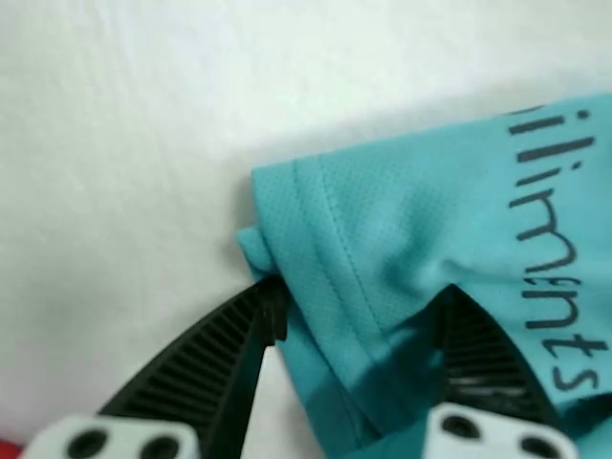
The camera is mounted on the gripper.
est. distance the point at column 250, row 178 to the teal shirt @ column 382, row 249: 0.04 m
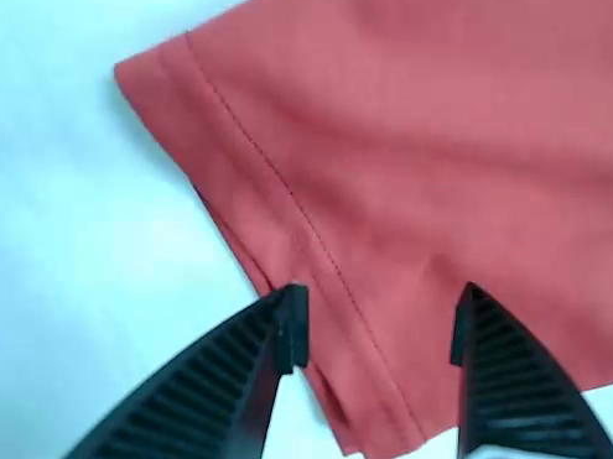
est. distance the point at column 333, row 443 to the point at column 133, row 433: 0.15 m
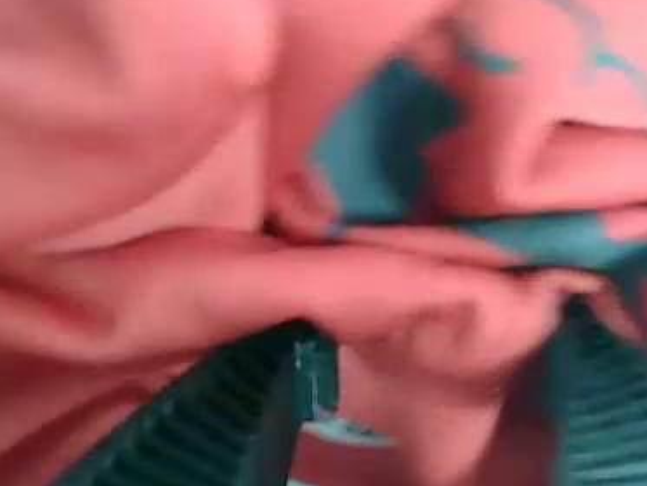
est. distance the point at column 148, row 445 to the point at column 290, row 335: 0.03 m
